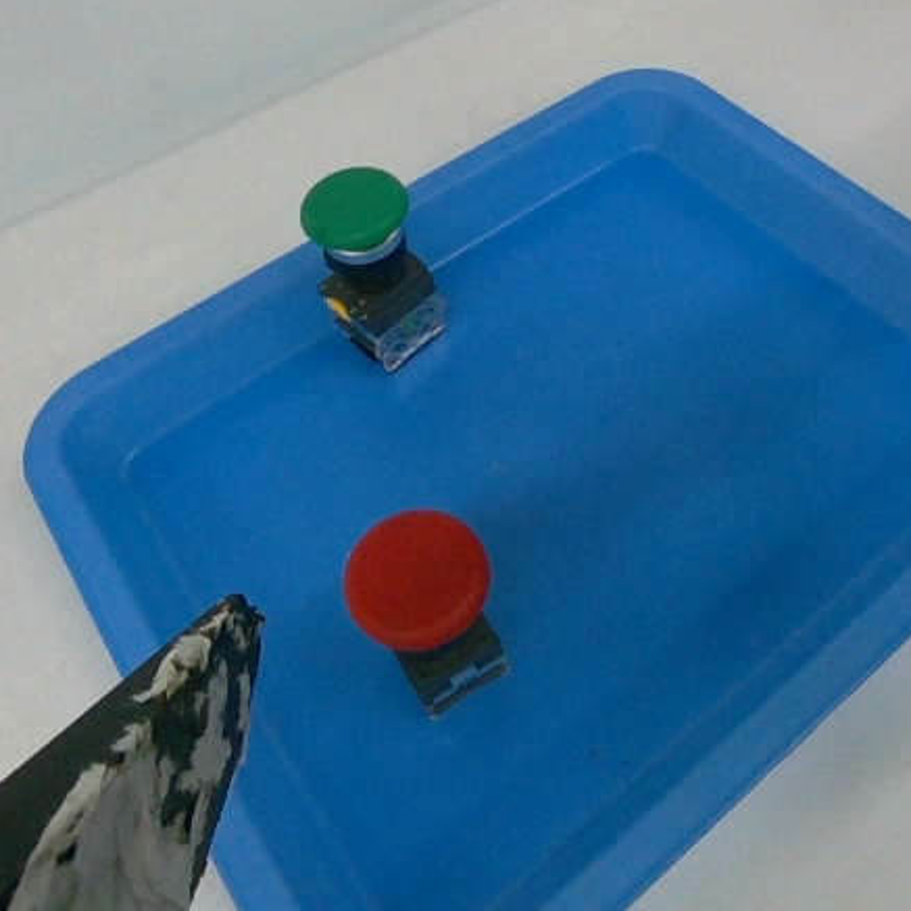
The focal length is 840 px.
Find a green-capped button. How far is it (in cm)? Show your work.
Location: (353, 211)
Edge pixels: (301, 209), (407, 209)
Size in the image = 407 - 301 = 106 px
Actual size ≈ 3.6 cm
Distance = focal length × actual size / size in the image = 840 × 3.6 / 106 = 28.5 cm
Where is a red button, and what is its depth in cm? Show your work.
Location: (417, 572)
Edge pixels: (351, 613), (483, 547)
Size in the image = √((483 - 351)² + (613 - 547)²) = 148 px
Actual size ≈ 3.7 cm
Distance = focal length × actual size / size in the image = 840 × 3.7 / 148 = 21.0 cm
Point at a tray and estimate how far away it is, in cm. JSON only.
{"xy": [705, 384], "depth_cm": 33.1}
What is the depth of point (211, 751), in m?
0.089
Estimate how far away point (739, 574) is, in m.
0.288
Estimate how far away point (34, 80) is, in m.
0.404
